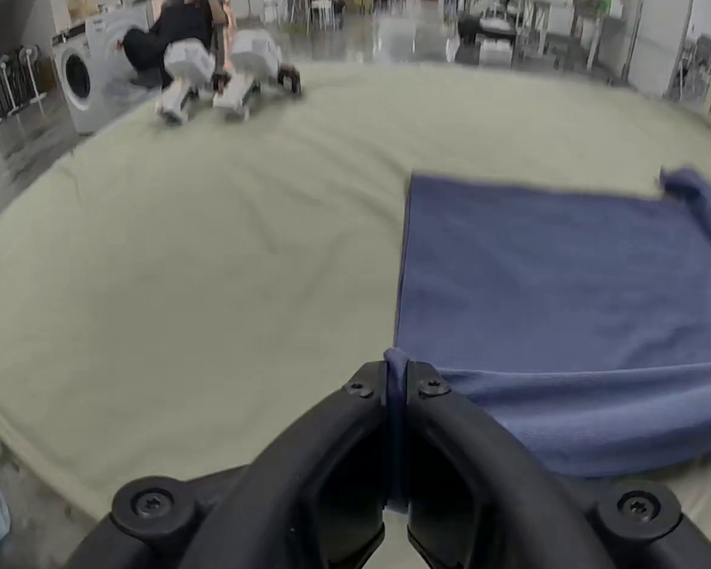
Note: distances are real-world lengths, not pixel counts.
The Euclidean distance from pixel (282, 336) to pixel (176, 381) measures 0.10 m.
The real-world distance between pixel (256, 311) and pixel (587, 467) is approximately 0.28 m.
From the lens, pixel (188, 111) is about 0.71 m away.
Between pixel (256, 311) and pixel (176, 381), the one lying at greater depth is pixel (256, 311).
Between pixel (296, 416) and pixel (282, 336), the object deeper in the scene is pixel (282, 336).
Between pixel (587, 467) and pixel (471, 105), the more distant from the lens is pixel (471, 105).
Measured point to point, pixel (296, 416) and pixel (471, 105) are 0.69 m apart.
